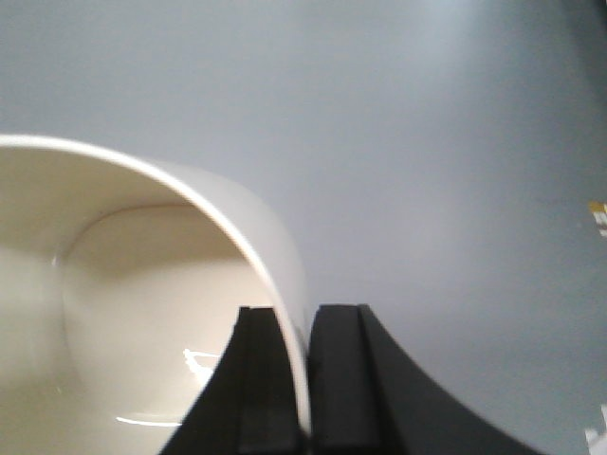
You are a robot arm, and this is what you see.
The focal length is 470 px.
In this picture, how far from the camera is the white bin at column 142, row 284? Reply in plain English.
Somewhere near 16.2 centimeters.
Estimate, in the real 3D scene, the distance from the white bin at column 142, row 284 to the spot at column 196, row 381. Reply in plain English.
The distance is about 3.8 centimeters.
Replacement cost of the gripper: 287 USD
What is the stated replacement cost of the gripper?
The stated replacement cost of the gripper is 287 USD.
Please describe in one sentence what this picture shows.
The picture shows a close view of a pale, rounded, open container at the left, with dark gripper parts at the bottom edge and a plain grey-blue surface behind them.
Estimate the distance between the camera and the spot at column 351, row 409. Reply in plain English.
Looks like 8.0 centimeters.
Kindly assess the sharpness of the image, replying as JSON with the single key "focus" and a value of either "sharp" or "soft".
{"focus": "soft"}
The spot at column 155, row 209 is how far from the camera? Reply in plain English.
Somewhere near 15.9 centimeters.
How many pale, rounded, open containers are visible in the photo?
One container.
